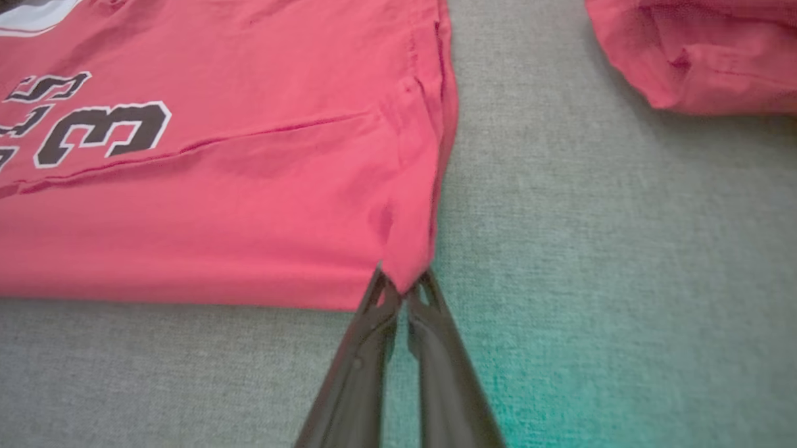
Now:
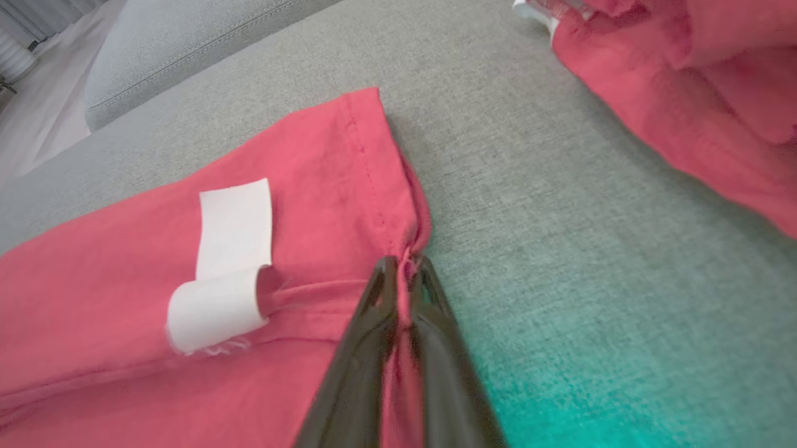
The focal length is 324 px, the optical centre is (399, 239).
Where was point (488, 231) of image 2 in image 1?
[486, 74]
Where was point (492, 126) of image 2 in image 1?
[519, 25]
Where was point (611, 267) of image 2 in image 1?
[549, 109]
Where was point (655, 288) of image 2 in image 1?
[568, 125]
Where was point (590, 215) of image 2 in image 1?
[552, 84]
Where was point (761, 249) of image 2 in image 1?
[641, 127]
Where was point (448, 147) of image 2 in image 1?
[485, 28]
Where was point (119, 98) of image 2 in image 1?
out of view
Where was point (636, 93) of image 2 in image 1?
[611, 19]
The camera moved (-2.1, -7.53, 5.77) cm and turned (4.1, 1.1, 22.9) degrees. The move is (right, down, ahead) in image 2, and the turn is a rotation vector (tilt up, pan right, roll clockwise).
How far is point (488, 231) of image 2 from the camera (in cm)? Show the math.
In image 1: (486, 74)
Lens distortion: small
With the camera's turn undone = (486, 74) rotated by (-4.1, -1.1, -22.9) degrees = (413, 84)
Parallax in y = 84 - 231 = -147 px
Pixels from centre = 84 - 239 = -155 px
Depth = (focal length * move down - pixels from centre * move ahead) / parallax = (324 * (-7.53) - (-155) * 5.77) / (-147) = (-2439.72 - (-894.35)) / (-147) = -1545.37 / (-147) = 10.5 cm
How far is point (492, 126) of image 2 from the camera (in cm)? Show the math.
In image 1: (519, 25)
Lens distortion: small
With the camera's turn undone = (519, 25) rotated by (-4.1, -1.1, -22.9) degrees = (423, 31)
Parallax in y = 31 - 126 = -95 px
Pixels from centre = 31 - 239 = -208 px
Depth = (focal length * move down - pixels from centre * move ahead) / parallax = (324 * (-7.53) - (-208) * 5.77) / (-95) = (-2439.72 - (-1200.16)) / (-95) = -1239.56 / (-95) = 13.0 cm
